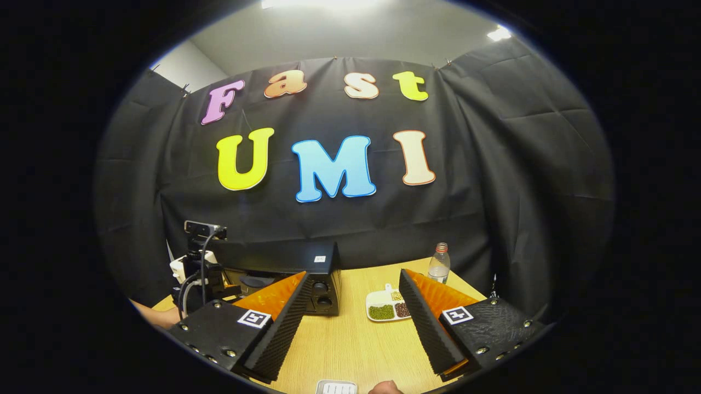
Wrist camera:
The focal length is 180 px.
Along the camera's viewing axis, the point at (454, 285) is 447 millimeters out.
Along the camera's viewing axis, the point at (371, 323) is 353 millimeters out.
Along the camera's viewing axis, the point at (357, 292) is 513 millimeters out.
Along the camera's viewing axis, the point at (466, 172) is 723 millimeters out.
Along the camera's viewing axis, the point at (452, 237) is 723 millimeters out.
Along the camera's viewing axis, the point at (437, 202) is 722 millimeters out.
